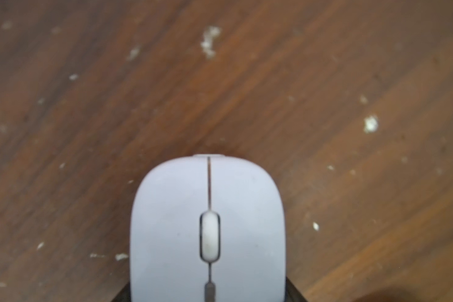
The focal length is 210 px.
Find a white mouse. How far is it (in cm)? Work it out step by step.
Position in the image: (208, 242)
Endpoints: (130, 258), (285, 258)
Apparent size = 285 - 130 = 155 px
True size ≈ 5.5 cm
Distance = focal length * true size / apparent size = 210 * 5.5 / 155 = 7.5 cm
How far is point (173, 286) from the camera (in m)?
0.071
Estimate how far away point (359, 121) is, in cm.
8.4
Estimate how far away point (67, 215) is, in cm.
8.7
